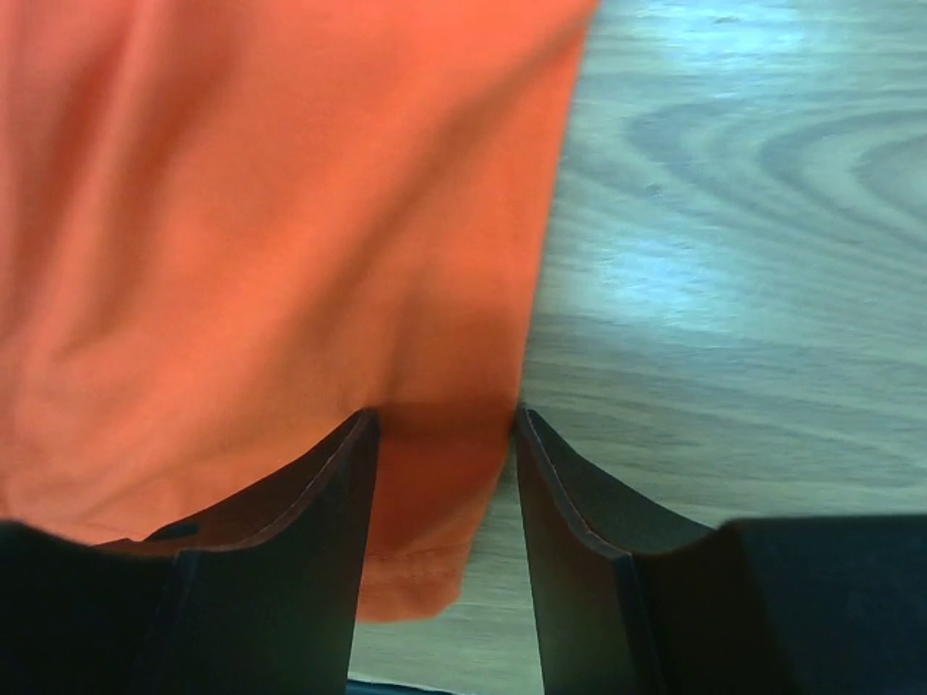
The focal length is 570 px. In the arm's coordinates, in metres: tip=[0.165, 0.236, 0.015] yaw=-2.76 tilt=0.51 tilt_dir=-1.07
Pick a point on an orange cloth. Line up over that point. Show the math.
Orange cloth: pixel (275, 203)
Going straight down, the gripper lands at: (444, 425)
Gap right in the picture ≈ -0.037 m
Gap up in the picture ≈ 0.057 m
Picture right, in the arm's axes = (cos(yaw), sin(yaw)) = (cos(-2.76), sin(-2.76)) = (-0.928, -0.372)
Picture up, in the arm's axes = (-sin(yaw), cos(yaw)) = (0.372, -0.928)
Move = gap right * picture right + gap up * picture up = -0.037 * (-0.928, -0.372) + 0.057 * (0.372, -0.928) = (0.056, -0.039) m
New position = tip + move = (0.165, 0.236) + (0.056, -0.039) = (0.221, 0.197) m
Length of the move = sqrt(0.056^2 + (-0.039)^2) = 0.068 m
Lined up to begin with (within 0.02 m)? 0.068 >= 0.02, so no
